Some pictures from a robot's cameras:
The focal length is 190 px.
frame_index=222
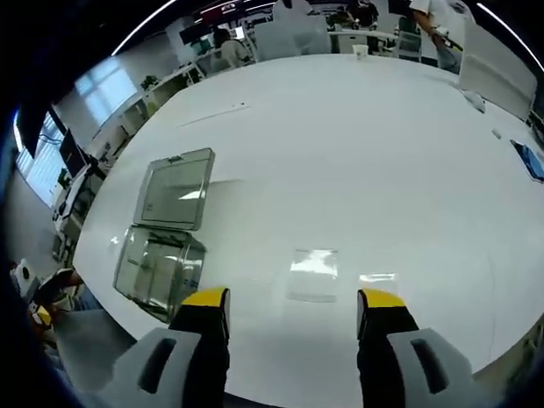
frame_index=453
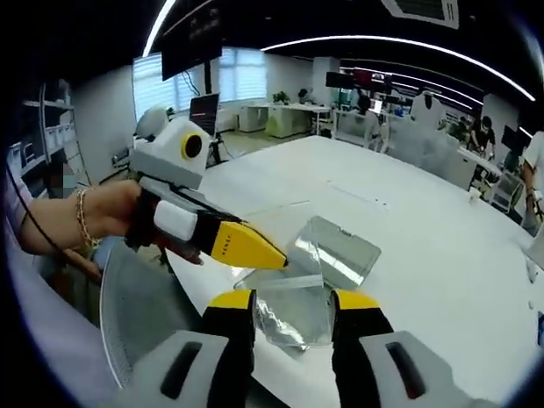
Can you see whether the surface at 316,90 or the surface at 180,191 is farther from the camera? the surface at 316,90
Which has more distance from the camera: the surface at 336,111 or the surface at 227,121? the surface at 227,121
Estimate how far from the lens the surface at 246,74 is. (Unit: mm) approx. 4152 mm
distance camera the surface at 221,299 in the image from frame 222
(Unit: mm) approx. 83 mm
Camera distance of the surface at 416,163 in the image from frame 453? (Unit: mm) approx. 962 mm
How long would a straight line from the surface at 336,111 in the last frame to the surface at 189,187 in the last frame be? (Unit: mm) approx. 2159 mm
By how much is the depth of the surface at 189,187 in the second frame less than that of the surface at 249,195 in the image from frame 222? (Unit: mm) 90 mm
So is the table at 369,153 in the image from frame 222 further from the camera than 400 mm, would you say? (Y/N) N
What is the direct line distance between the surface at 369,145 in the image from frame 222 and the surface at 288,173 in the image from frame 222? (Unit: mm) approx. 149 mm
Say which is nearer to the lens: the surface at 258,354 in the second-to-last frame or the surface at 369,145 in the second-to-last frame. the surface at 258,354 in the second-to-last frame
